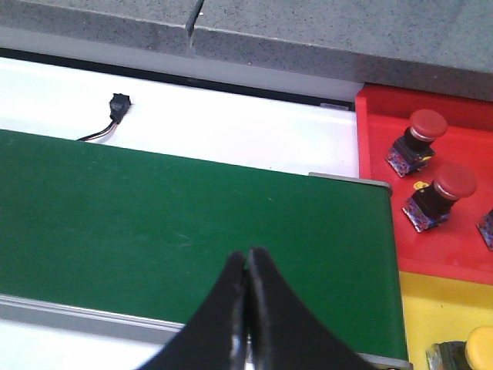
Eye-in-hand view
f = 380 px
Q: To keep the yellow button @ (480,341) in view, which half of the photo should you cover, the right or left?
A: Left.
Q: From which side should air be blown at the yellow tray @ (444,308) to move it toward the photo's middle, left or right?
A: Right.
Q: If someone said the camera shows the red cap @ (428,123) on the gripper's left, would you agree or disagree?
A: Disagree.
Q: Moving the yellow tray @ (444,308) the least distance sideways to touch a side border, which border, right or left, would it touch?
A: Right.
